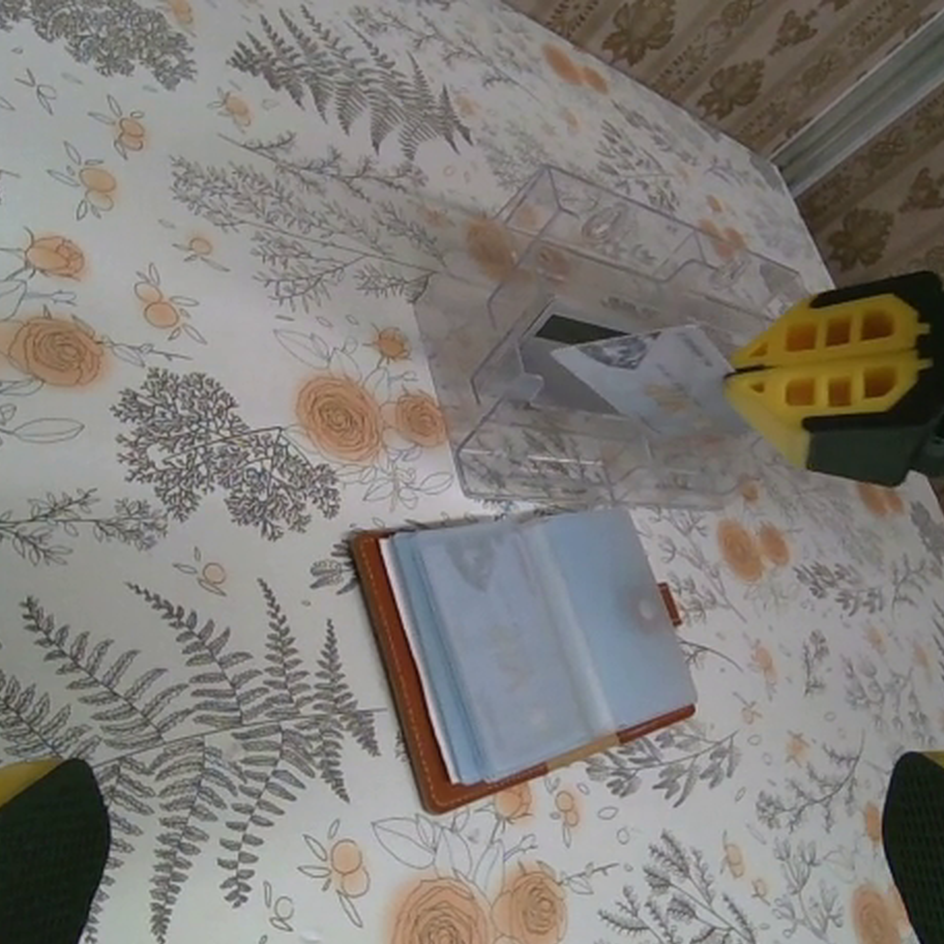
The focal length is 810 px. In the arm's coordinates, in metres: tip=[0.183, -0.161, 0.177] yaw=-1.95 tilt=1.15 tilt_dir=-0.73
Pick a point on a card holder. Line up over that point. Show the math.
Card holder: at (522, 653)
Spot straight below the gripper: (96, 919)
Gap right in the image ≈ 0.132 m
Gap up in the image ≈ 0.100 m
Image right, in the arm's axes = (cos(yaw), sin(yaw)) = (cos(-1.95), sin(-1.95)) = (-0.370, -0.929)
Image up, in the arm's axes = (-sin(yaw), cos(yaw)) = (0.929, -0.370)
Move = gap right × image right + gap up × image up = 0.132 × (-0.370, -0.929) + 0.100 × (0.929, -0.370) = (0.044, -0.160) m
Target = tip + move = (0.183, -0.161) + (0.044, -0.160) = (0.227, -0.321) m
Distance to move = √(0.044² + (-0.160)²) = 0.166 m
Already lined up (within 0.02 m)? 0.166 ≥ 0.02, so no
